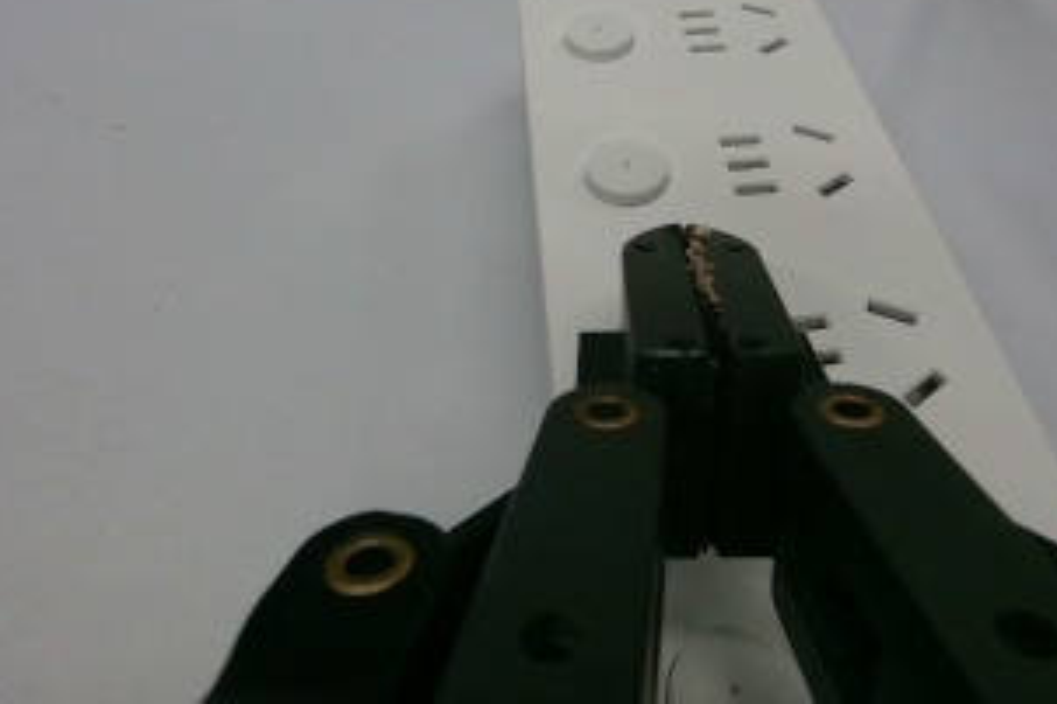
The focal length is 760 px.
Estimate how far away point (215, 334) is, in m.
0.15
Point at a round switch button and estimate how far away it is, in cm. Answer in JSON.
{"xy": [628, 176], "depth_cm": 12.8}
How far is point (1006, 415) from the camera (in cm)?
10.1
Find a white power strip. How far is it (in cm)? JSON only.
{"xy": [715, 159], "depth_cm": 13.4}
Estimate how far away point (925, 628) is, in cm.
4.8
